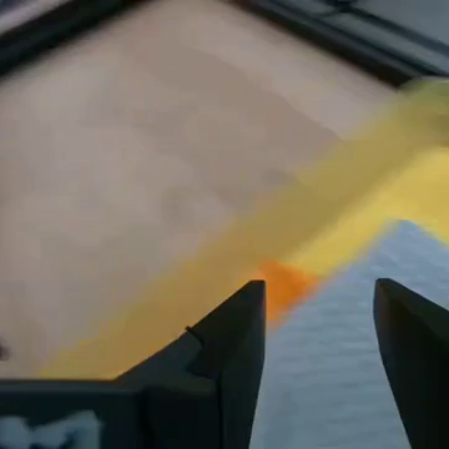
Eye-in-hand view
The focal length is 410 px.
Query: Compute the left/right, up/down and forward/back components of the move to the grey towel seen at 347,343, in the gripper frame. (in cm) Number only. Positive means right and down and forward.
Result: (1.3, 3.2, 2.1)
